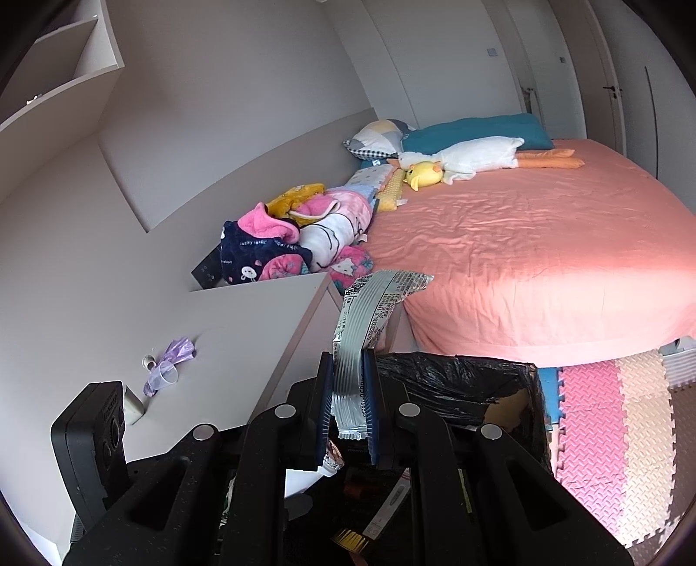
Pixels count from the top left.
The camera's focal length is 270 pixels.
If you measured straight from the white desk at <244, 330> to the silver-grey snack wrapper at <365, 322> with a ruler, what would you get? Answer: 33.4 cm
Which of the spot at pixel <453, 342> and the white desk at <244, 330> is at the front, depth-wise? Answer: the white desk at <244, 330>
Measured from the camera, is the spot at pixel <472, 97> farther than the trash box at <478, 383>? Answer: yes
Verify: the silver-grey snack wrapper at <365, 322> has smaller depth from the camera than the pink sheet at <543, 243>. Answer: yes
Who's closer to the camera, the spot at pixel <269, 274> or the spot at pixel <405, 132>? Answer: the spot at pixel <269, 274>
